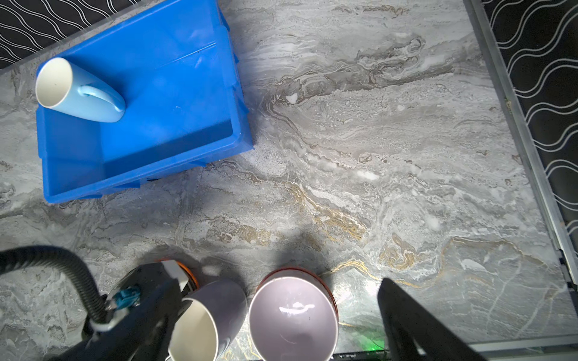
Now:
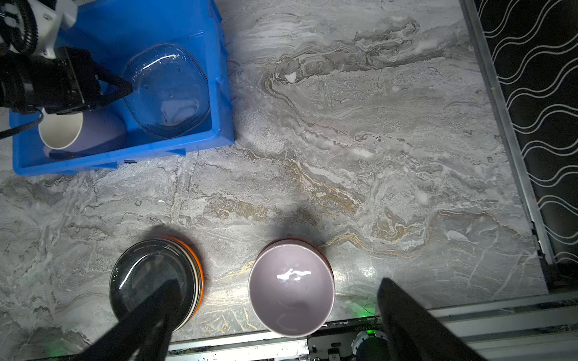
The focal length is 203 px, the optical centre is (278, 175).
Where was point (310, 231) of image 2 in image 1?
[314, 257]
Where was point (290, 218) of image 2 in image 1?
[293, 243]
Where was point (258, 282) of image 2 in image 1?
[259, 313]
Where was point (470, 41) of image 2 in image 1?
[481, 55]
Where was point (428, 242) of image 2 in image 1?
[441, 271]
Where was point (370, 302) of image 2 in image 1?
[379, 334]
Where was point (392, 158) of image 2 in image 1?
[399, 181]
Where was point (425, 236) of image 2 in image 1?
[437, 264]
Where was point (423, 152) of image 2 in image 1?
[433, 175]
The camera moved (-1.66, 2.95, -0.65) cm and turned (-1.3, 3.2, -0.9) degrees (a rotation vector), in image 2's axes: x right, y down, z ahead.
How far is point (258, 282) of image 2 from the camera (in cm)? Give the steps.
In image 1: (259, 313)
Lens distortion: small, but non-square pixels can throw off triangulation
Estimated depth ≈ 27.4 cm
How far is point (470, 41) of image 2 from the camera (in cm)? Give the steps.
In image 1: (481, 55)
Lens distortion: small, but non-square pixels can throw off triangulation
Estimated depth ≈ 32.3 cm
